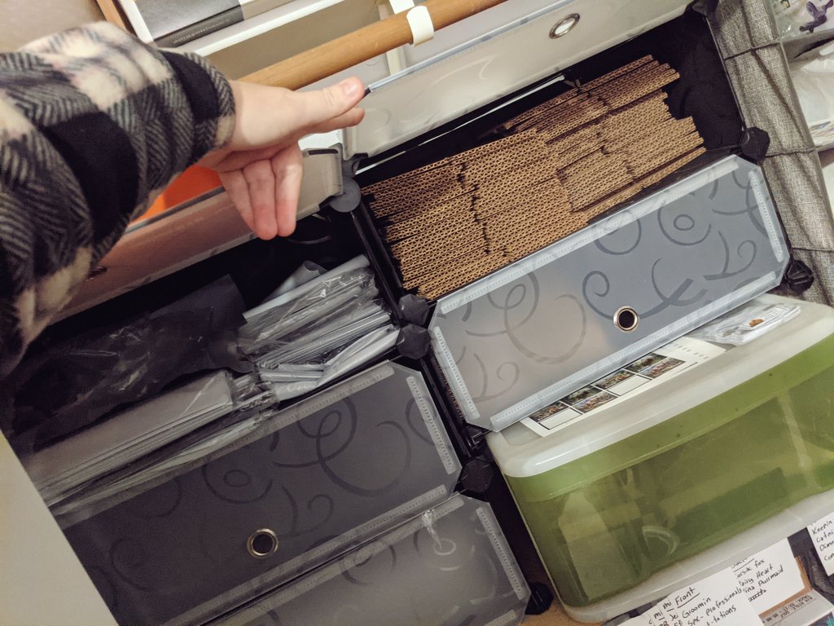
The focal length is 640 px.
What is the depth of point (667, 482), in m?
0.571
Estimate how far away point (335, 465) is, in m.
0.581
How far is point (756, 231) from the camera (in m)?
0.646
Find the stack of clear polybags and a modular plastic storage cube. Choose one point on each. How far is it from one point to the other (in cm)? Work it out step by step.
Stack of clear polybags: at (318, 329), depth ≈ 59.8 cm
Modular plastic storage cube: at (607, 293), depth ≈ 61.4 cm
Difference across the image ≈ 27.6 cm
Depth difference = 61.4 - 59.8 = 1.6 cm
Distance = √(difference across the image² + depth difference²) = √(27.6² + 1.6²) = 27.6 cm
